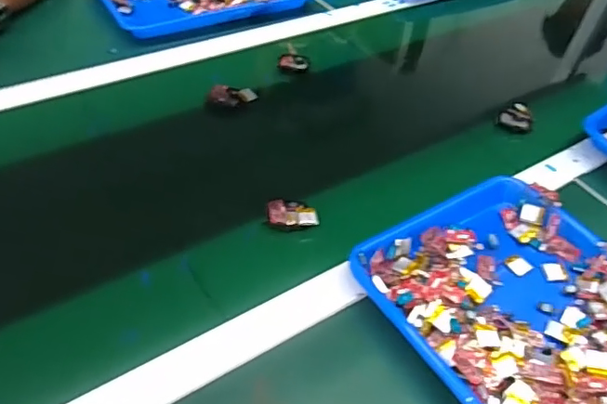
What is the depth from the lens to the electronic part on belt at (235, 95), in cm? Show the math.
Opposite edges: (208, 93), (256, 100)
Actual span parallel to the image plane: about 6.5 cm
Span in pixels = sqrt((256 - 208)^2 + (100 - 93)^2) = 49 px
Focal length: about 530 px
Depth = focal length * actual span / span in pixels = 530 * 6.5 / 49 = 70.3 cm
